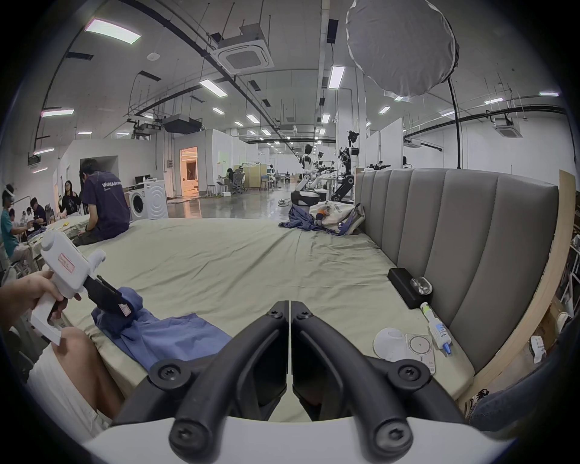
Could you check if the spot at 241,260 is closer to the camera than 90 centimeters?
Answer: Yep.
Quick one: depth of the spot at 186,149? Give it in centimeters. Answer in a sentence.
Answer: From the viewpoint of this photo, the spot at 186,149 is 636.2 centimeters away.
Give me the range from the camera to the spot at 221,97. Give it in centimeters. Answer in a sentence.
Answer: From the lens, the spot at 221,97 is about 400.7 centimeters away.
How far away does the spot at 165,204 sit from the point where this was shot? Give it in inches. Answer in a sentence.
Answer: The range from the camera to the spot at 165,204 is 112.5 inches.
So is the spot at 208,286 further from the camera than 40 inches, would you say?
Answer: Nope.
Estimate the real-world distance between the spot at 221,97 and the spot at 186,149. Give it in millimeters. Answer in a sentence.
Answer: The Euclidean distance from the spot at 221,97 to the spot at 186,149 measures 3521 millimeters.
